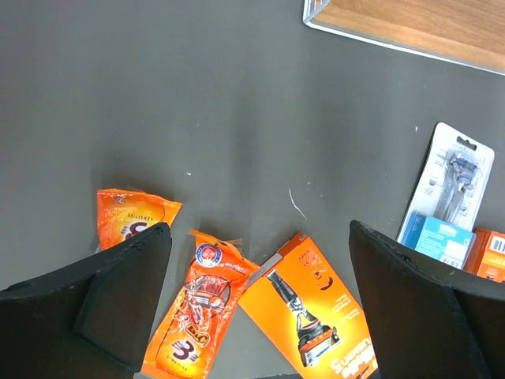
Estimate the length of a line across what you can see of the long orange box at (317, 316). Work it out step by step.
Real span ≈ 9.8 cm
Opposite edges: (279, 350), (348, 291)
Span in pixels = sqrt((348 - 279)^2 + (350 - 291)^2) = 91 px
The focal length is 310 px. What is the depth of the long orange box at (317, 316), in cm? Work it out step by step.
Distance from the camera = focal length * real span / span in pixels = 310 * 9.8 / 91 = 33.4 cm
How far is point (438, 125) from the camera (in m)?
0.381
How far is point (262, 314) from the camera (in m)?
0.316
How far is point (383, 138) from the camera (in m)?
0.363
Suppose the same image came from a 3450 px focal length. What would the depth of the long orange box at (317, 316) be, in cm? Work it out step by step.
Distance from the camera = focal length * real span / span in pixels = 3450 * 9.8 / 91 = 371.5 cm
